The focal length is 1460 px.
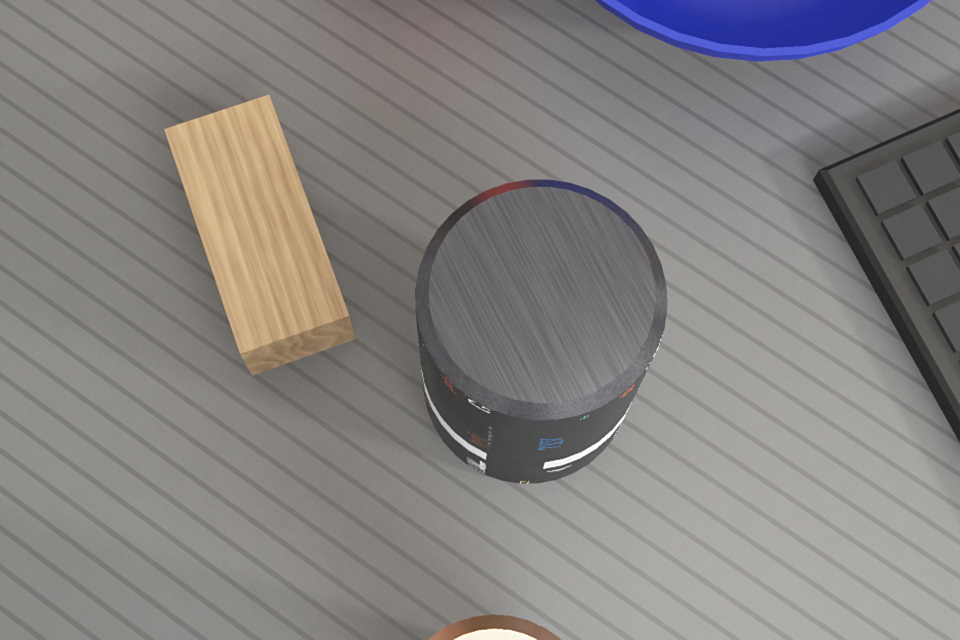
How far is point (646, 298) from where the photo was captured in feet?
1.386

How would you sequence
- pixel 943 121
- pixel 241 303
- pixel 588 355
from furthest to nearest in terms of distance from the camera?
pixel 943 121 → pixel 241 303 → pixel 588 355

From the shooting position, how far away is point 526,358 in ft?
1.368

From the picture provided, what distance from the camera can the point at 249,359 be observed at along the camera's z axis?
509 mm

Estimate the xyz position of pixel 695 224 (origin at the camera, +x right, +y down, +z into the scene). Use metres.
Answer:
(0.081, -0.036, 0.547)

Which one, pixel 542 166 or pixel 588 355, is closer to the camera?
pixel 588 355

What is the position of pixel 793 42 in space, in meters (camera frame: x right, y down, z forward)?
(0.117, -0.103, 0.543)

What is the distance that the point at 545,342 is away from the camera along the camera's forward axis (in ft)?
1.373

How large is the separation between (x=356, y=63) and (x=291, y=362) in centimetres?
12.2

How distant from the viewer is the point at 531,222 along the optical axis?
1.407ft

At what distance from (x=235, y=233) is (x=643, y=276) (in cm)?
16.0

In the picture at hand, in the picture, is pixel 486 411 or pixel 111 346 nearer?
pixel 486 411

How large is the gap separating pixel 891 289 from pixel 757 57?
9.7cm

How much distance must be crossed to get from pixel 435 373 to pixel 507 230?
4.7 centimetres

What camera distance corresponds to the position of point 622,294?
1.387ft

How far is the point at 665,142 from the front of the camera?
1.824 ft

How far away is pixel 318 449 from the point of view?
20.49 inches
